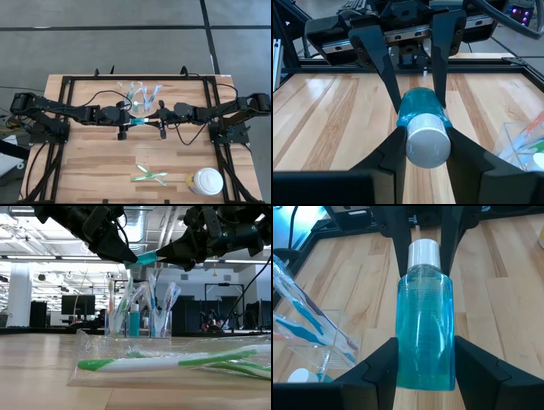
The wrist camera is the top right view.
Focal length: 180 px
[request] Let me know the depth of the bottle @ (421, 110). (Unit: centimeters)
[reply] roughly 10.9 cm
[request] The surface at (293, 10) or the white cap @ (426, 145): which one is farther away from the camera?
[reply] the surface at (293, 10)
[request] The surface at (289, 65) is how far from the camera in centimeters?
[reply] roughly 56.3 cm
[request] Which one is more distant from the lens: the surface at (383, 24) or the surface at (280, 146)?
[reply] the surface at (280, 146)
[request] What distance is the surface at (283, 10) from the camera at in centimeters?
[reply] roughly 48.8 cm
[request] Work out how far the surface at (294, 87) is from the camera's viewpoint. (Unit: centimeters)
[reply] roughly 50.6 cm
